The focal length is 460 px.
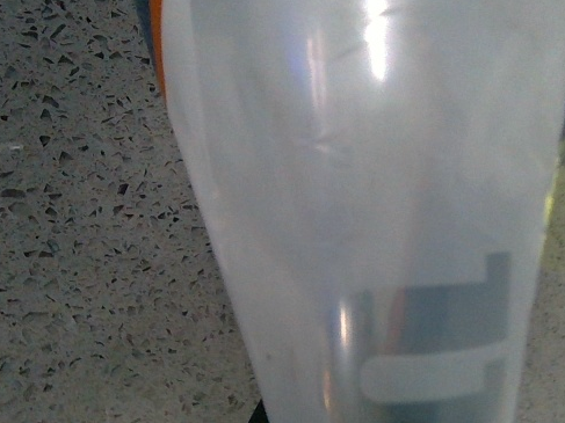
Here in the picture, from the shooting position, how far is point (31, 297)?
0.114 meters

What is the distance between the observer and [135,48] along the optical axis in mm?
124

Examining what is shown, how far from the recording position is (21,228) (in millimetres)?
112

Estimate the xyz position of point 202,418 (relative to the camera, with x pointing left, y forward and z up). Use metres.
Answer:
(0.024, 0.137, -0.063)

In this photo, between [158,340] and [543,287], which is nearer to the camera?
[158,340]

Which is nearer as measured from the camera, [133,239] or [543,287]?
[133,239]

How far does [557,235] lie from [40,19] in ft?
0.769

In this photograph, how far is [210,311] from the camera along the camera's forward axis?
0.137 metres

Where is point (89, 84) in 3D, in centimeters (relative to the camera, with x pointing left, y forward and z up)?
(4.9, 11.9, 3.2)

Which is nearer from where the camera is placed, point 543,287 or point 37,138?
point 37,138

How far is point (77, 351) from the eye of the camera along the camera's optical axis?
0.391 feet

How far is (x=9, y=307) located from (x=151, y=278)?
0.034m

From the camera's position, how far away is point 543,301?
22.3cm

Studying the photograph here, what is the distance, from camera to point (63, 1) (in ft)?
0.380

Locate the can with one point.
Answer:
(375, 232)

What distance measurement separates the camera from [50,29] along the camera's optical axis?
115mm

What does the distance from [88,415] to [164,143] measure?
0.249ft
